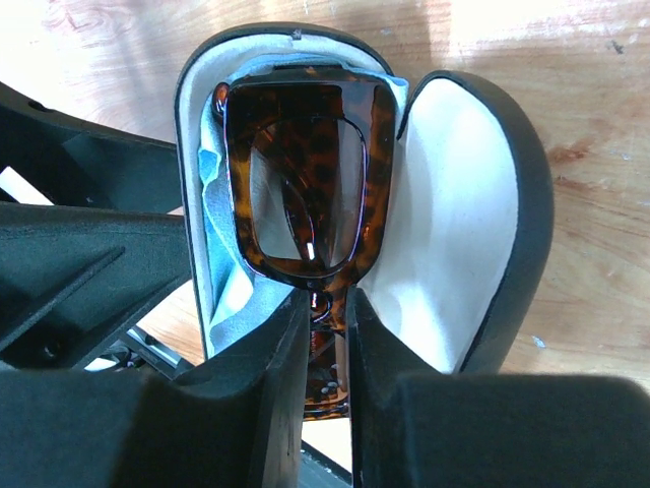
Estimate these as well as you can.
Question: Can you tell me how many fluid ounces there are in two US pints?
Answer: There are 32 US fluid ounces in two US pints.

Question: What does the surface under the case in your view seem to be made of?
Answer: It seems to be made of wood.

Question: Find the depth of the sunglasses located at (311, 173). (Unit: centimetres) Return JSON.
Answer: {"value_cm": 13.2}

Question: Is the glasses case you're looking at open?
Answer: Yes, the case is open.

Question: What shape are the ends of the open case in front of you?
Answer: The ends of the case are rounded.

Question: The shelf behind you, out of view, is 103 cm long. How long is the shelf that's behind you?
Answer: 103 cm

